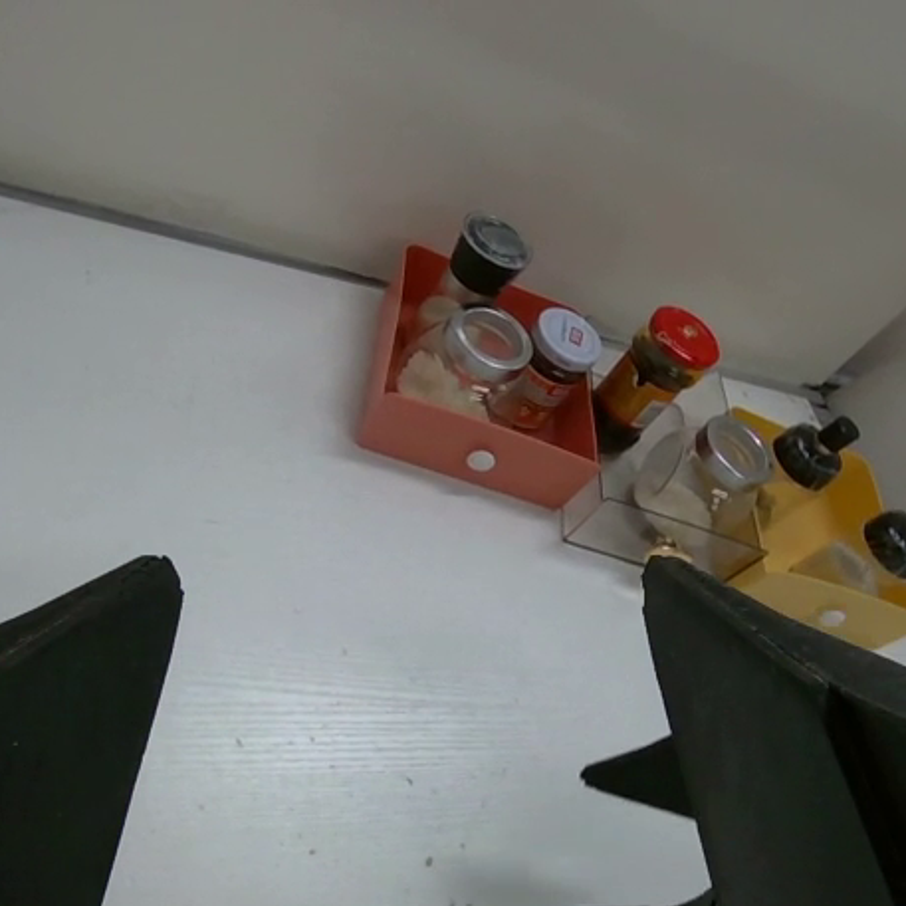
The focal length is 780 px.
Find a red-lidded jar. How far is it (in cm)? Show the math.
Position in the image: (669, 355)
Endpoints: (621, 357), (666, 401)
Apparent span = sqrt((666 - 621)**2 + (401 - 357)**2) = 63 px
True span ~ 5.4 cm
Depth = focal length * true span / apparent span = 780 * 5.4 / 63 = 66.9 cm
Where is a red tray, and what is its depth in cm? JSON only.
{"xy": [542, 466], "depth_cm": 61.2}
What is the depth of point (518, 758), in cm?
51.2
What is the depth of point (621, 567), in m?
0.649
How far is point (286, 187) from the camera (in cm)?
65.1
